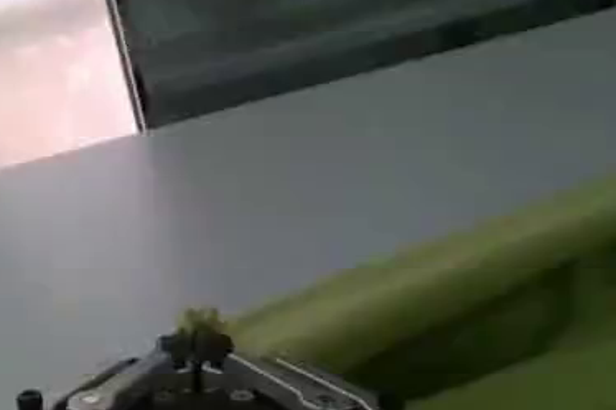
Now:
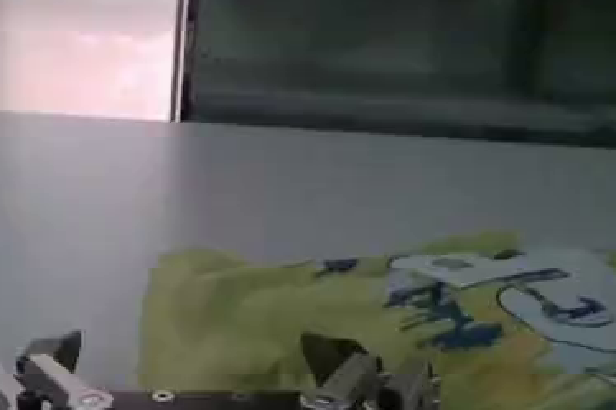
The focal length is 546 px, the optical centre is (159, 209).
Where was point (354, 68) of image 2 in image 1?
[296, 6]
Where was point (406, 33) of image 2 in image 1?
out of view
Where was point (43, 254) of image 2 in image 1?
[58, 328]
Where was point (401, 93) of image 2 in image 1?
[347, 18]
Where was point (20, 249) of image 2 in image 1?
[35, 330]
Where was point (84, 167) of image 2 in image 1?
[69, 214]
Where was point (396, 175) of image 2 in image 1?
[368, 123]
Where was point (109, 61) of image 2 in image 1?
[58, 75]
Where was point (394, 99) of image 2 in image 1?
[343, 28]
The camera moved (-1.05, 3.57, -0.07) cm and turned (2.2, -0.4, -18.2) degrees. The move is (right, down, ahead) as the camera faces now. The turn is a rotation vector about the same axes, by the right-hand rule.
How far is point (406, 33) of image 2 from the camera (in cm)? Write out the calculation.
Match in image 1: out of view, so can't triangulate
Estimated depth ≈ 146.0 cm
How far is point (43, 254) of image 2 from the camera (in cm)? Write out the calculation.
Match in image 1: (58, 328)
Lens distortion: small
Corrected for the turn = (58, 328) rotated by (-2.2, 0.4, 18.2) degrees = (25, 312)
Disparity in y = 312 - 254 = 58 px
Pixels from centre = 312 - 209 = 103 px
Depth = (focal length * move down - pixels from centre * move ahead) / disparity = (546 * 3.57 - 103 * (-0.07)) / 58 = (1949.22 - (-7.21)) / 58 = 1956.43 / 58 = 33.7 cm
